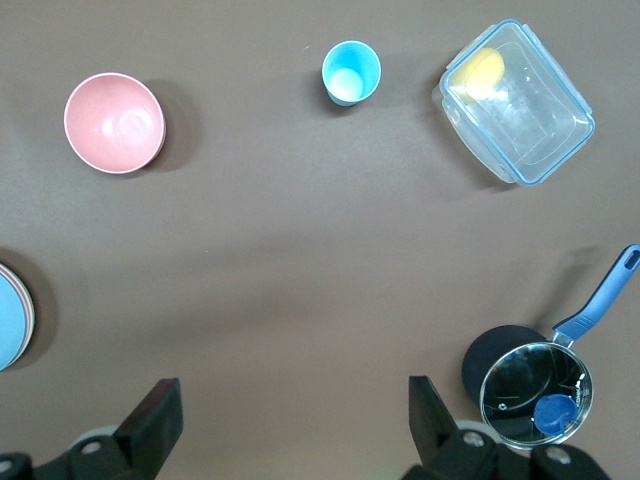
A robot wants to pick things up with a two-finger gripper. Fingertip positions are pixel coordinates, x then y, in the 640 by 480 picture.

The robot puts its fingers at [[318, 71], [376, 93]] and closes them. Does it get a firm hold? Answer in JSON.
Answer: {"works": true}

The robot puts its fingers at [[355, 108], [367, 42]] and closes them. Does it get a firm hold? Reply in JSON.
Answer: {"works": true}

